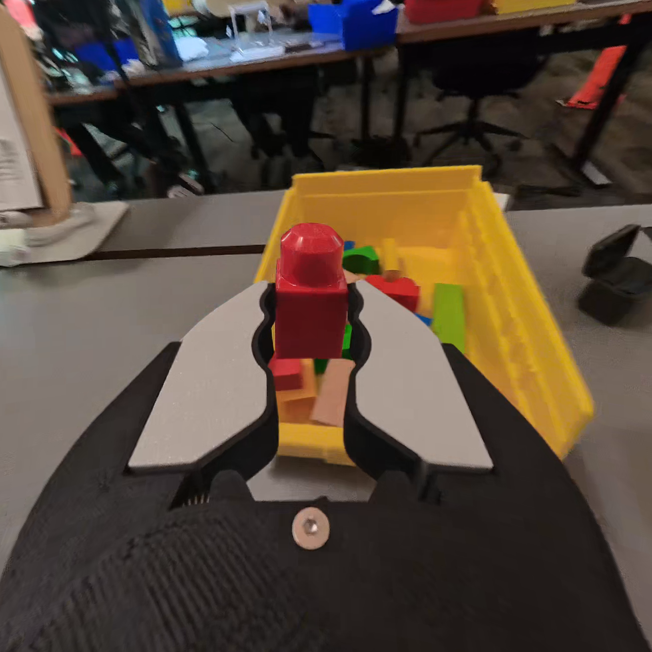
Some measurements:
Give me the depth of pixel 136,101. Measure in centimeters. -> 125.6 cm
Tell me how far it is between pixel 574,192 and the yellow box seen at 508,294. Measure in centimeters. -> 195.0 cm
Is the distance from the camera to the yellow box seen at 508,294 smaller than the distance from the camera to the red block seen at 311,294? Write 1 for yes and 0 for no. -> 0
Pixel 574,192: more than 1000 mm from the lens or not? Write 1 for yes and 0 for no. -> 1
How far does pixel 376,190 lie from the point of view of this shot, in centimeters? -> 37.3 cm
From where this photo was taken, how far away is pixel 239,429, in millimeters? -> 70 mm
